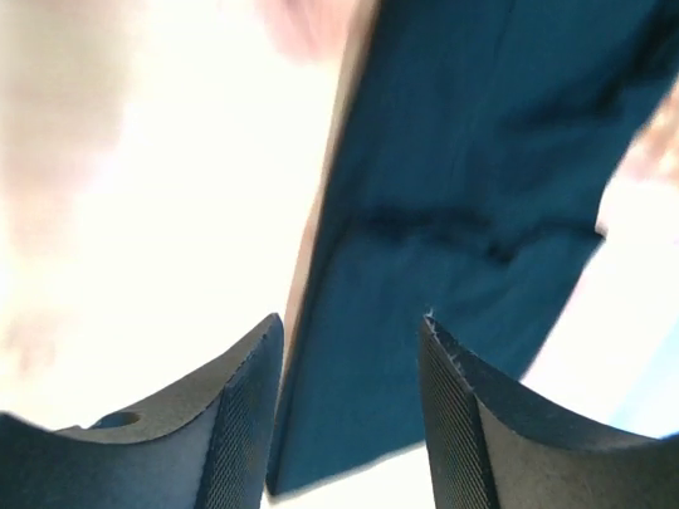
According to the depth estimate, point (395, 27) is 218 millimetres from the camera.
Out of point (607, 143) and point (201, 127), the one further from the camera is point (607, 143).
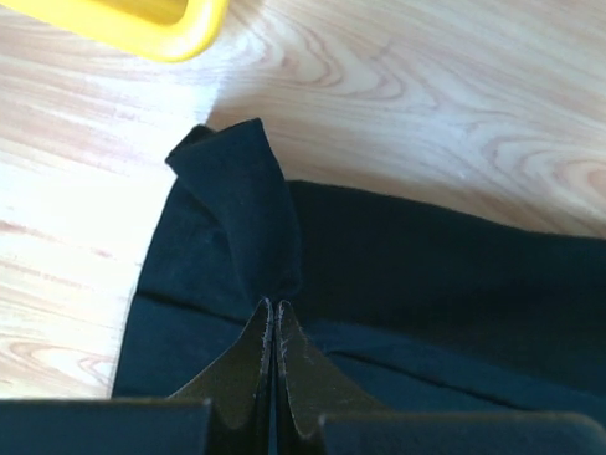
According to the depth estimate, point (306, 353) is 101 millimetres from the camera.
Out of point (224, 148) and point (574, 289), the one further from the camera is point (574, 289).
